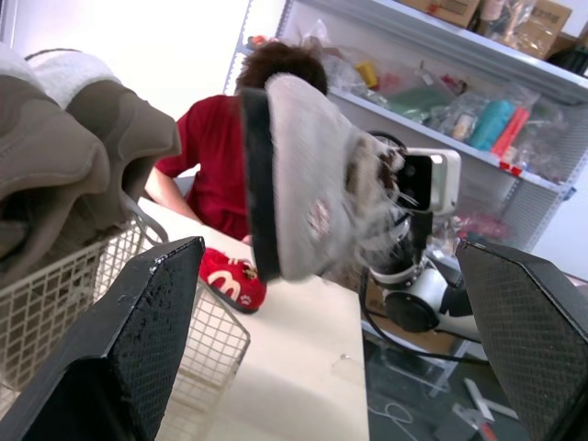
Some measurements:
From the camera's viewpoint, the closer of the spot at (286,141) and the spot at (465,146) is the spot at (286,141).
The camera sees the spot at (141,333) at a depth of 6.5 cm.
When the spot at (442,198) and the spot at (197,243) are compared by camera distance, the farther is the spot at (442,198).
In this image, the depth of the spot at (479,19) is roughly 117.0 cm.
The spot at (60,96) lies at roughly 24.2 cm from the camera.
